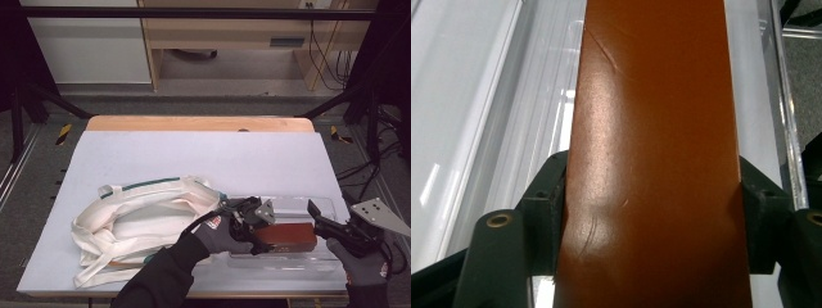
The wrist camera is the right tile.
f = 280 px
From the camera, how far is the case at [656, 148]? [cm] About 7.6 cm
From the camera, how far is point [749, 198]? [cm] About 7.1 cm
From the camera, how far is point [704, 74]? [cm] About 8.2 cm
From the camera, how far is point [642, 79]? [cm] About 8.3 cm
